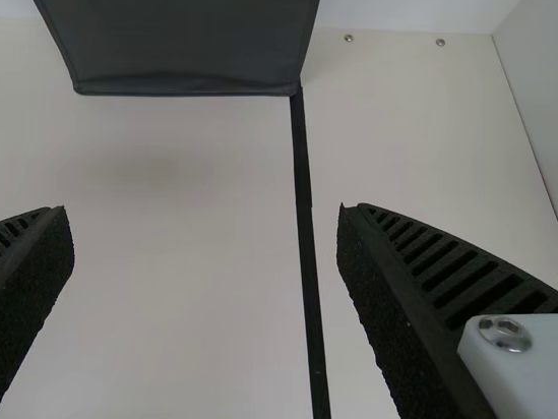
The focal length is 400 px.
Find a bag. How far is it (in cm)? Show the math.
Position in the image: (145, 20)
Endpoints: (45, 21), (313, 21)
Size in pixels = 313 - 45 = 268 px
Actual size ~ 29.0 cm
Depth = focal length * actual size / size in pixels = 400 * 29.0 / 268 = 43.3 cm
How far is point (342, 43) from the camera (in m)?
0.585
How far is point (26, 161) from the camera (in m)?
0.481
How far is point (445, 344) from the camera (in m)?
0.067
